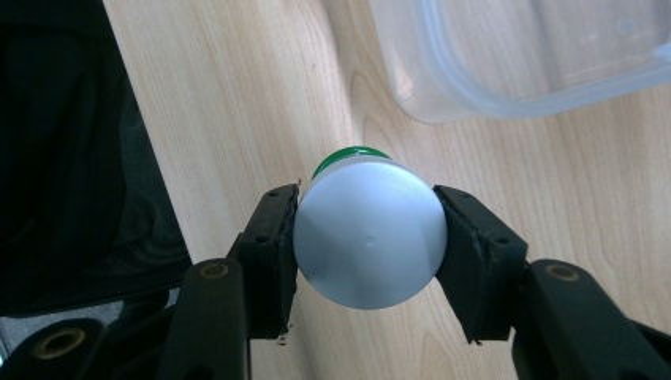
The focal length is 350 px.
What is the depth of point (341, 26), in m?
0.206
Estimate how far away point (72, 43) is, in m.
0.255
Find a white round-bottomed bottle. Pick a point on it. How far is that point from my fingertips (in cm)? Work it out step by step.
Where the fingertips would meet: at (362, 209), depth ≈ 11.2 cm
White round-bottomed bottle: at (367, 238), depth ≈ 8.4 cm
Ahead = object depth − fingertip depth = 8.4 − 11.2 = -2.8 cm
Right of the fingertips ≈ -0.1 cm
Down from the fingertips ≈ 0.5 cm
Total distance = √(ahead² + right² + down²) = √((-2.8)² + (-0.1)² + 0.5²) = 2.8 cm
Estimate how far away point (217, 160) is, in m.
0.214
